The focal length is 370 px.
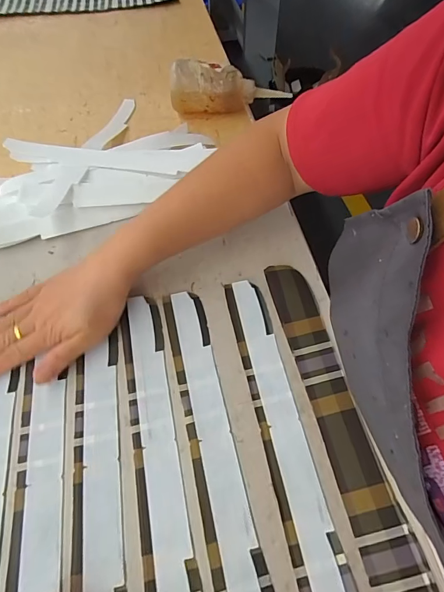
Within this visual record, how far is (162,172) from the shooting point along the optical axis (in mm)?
420

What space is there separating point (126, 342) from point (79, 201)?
17.1 cm

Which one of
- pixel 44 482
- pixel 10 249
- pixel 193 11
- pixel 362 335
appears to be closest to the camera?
pixel 362 335

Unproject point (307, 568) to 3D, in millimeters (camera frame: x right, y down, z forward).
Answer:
(59, 181, 271)

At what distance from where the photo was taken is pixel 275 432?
0.313 meters

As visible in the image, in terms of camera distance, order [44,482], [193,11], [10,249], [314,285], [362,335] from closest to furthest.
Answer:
[362,335], [44,482], [314,285], [10,249], [193,11]

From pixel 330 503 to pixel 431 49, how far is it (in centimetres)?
30.5

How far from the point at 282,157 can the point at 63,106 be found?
14.80 inches

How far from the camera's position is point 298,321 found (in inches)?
13.74

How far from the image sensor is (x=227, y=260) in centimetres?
38.8

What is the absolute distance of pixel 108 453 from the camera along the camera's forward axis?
0.310 m

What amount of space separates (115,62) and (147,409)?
0.554 metres

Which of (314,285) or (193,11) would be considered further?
(193,11)

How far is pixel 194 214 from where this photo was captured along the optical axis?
335 mm

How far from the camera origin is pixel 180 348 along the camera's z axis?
0.347 m

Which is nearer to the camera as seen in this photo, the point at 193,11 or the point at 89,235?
the point at 89,235

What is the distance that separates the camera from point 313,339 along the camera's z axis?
342mm

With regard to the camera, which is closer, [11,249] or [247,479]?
[247,479]

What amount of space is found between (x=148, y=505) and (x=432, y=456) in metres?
0.201

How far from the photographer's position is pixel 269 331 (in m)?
0.352

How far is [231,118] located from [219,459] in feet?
1.357

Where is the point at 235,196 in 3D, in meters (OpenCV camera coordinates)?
(0.013, -0.095, 0.339)

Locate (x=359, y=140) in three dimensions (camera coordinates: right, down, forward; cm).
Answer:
(9.7, -11.0, 24.6)
